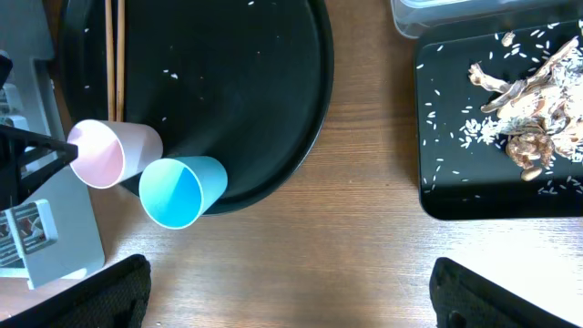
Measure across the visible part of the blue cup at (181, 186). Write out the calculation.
Actual span ≈ 7.4 cm
Endpoints: (155, 160), (205, 210)
Span in pixels = √((205 - 155)² + (210 - 160)²) = 71 px
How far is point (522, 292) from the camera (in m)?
0.331
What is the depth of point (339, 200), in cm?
35.9
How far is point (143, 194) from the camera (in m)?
0.320
